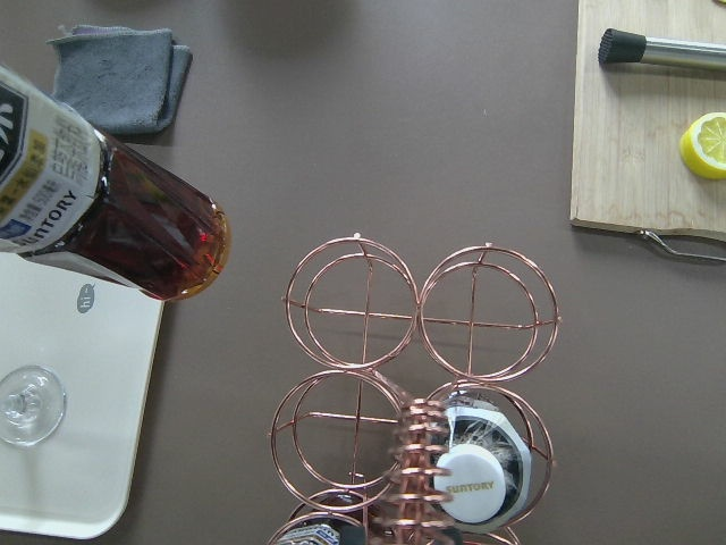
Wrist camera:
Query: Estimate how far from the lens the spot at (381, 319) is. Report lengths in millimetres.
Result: About 486 millimeters
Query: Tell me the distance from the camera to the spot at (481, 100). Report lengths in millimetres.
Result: About 539 millimeters
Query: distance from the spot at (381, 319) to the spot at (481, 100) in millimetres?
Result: About 248 millimeters
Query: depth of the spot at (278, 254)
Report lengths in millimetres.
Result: About 504 millimeters
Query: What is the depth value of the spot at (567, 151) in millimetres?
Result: About 521 millimeters
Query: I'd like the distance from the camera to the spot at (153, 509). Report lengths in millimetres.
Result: About 450 millimeters
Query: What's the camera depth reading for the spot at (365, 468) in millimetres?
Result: About 453 millimeters
